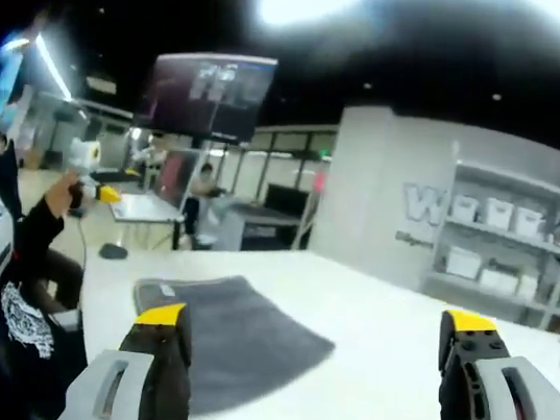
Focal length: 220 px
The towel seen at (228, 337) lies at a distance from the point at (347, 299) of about 49cm.
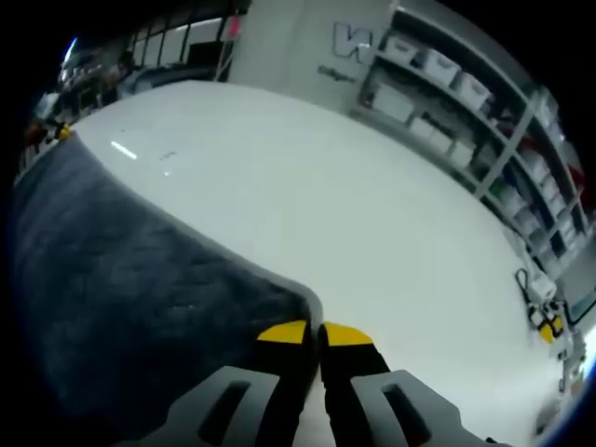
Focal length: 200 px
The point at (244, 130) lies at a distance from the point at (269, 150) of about 8cm.
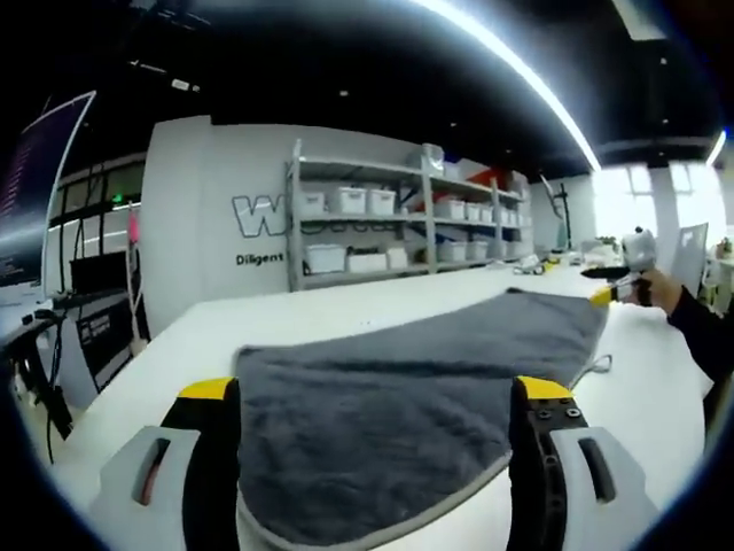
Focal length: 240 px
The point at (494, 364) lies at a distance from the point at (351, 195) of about 215cm.
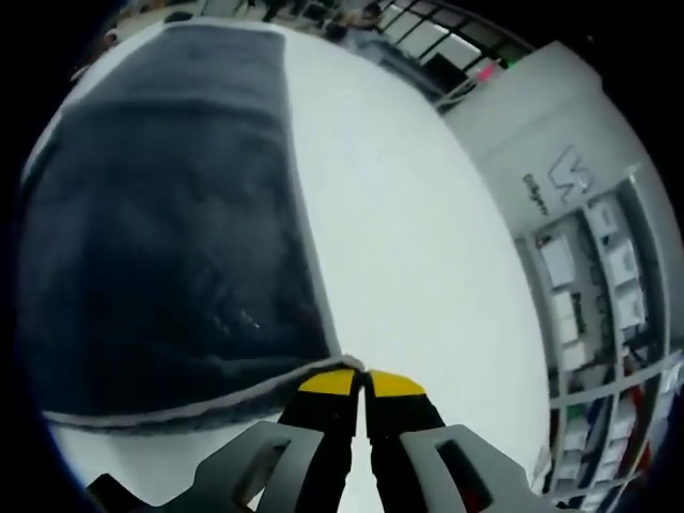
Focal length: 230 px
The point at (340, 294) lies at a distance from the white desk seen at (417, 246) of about 13cm.
